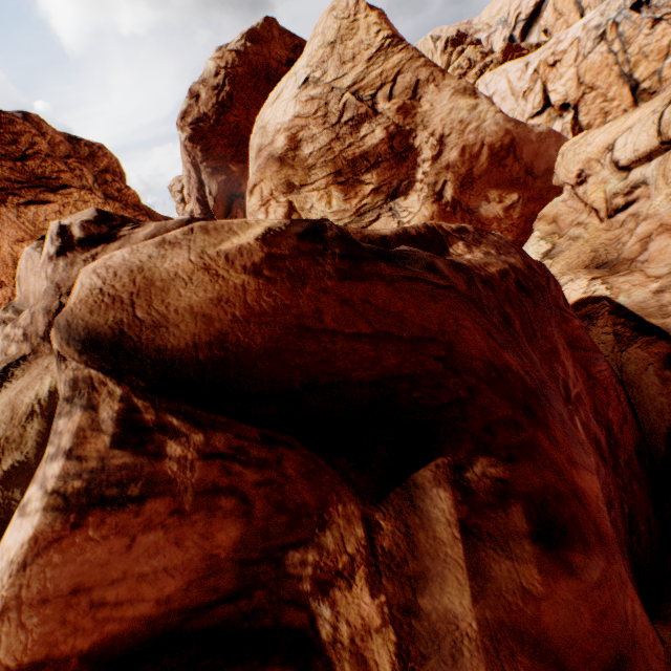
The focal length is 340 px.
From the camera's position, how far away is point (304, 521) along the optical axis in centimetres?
407

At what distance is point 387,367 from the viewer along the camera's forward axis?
465 cm

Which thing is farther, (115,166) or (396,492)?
(115,166)

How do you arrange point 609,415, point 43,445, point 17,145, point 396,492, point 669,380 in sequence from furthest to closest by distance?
point 17,145
point 669,380
point 609,415
point 43,445
point 396,492

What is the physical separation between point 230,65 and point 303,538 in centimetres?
5741

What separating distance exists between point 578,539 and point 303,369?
414 centimetres

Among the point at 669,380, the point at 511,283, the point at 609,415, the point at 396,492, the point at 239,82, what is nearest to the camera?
the point at 396,492

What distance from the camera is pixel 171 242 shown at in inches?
186

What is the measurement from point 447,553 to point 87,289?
5.53 metres

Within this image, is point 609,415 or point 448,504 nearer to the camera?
point 448,504

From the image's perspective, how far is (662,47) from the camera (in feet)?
103

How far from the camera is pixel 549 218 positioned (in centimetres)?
2139

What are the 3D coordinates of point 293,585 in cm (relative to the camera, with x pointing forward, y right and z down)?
(380, -48, 283)

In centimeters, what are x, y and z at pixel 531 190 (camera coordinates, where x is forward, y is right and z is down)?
(2628, 1532, -1137)

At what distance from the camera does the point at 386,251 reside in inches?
245

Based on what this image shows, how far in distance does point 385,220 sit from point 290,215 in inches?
324

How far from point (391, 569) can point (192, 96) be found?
58093mm

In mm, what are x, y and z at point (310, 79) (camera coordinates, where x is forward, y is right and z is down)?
(31016, -2278, -23698)

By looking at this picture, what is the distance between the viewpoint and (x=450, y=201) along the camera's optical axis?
26.8 meters

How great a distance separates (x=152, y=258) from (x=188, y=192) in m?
58.5

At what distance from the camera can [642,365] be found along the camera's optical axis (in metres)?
11.2

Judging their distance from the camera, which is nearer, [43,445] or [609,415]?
[43,445]

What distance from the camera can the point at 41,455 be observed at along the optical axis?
5031 millimetres
